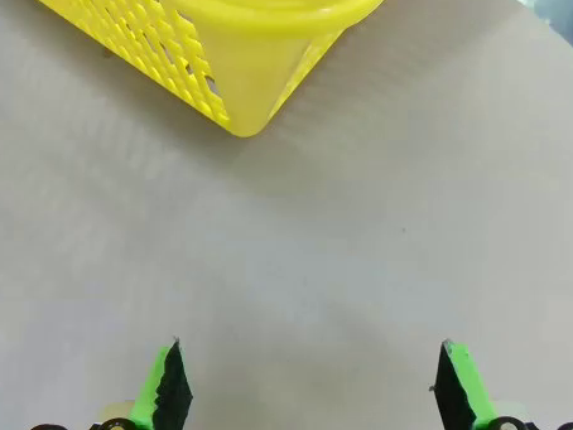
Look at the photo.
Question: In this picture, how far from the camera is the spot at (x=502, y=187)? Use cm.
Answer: Around 27.5 cm.

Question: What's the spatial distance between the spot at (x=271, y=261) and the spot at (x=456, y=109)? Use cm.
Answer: Looks like 15.6 cm.

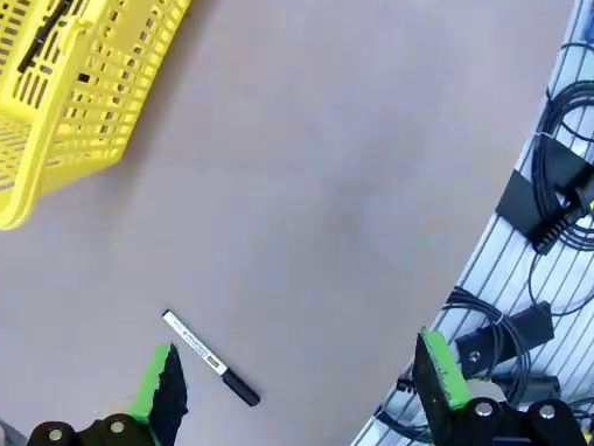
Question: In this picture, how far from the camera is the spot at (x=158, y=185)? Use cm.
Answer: Around 40.0 cm.

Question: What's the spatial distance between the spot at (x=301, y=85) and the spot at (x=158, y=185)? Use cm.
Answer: Looks like 16.9 cm.

